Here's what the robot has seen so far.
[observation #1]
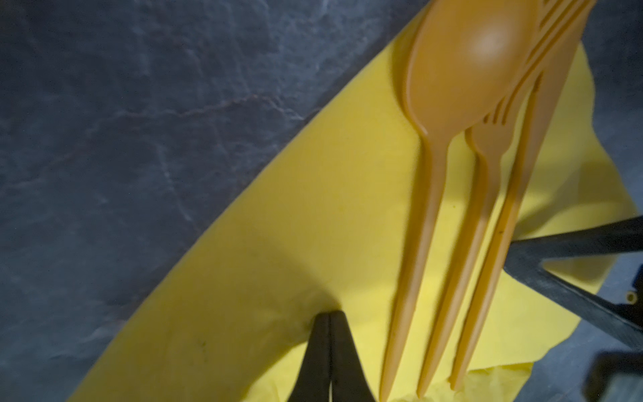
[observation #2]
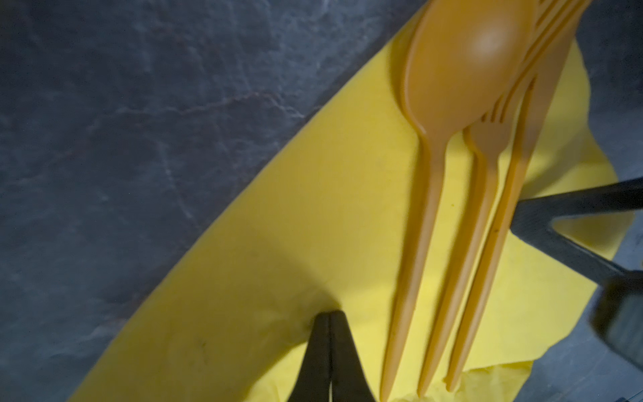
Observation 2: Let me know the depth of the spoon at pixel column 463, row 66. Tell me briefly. Somewhere near 7.3cm.
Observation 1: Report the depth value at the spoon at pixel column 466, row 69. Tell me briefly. Roughly 7.3cm from the viewpoint.
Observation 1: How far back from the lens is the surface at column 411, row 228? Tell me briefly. 9.2cm.
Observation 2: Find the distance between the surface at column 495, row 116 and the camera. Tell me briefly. That's 8.6cm.
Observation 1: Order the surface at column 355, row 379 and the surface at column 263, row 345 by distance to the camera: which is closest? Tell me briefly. Going with the surface at column 355, row 379.
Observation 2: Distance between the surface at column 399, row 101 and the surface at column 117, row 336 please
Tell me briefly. 11.7cm
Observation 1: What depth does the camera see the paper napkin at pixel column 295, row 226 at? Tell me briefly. Maybe 7.8cm.
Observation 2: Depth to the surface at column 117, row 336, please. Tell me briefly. The camera is 7.3cm from the surface at column 117, row 336.
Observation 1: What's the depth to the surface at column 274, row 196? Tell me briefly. The surface at column 274, row 196 sits about 7.3cm away.
